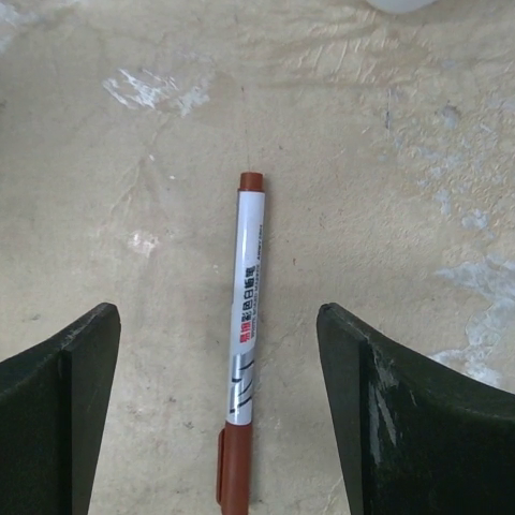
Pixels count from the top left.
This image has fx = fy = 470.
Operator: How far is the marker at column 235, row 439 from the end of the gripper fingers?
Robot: Approx. 2.4 inches.
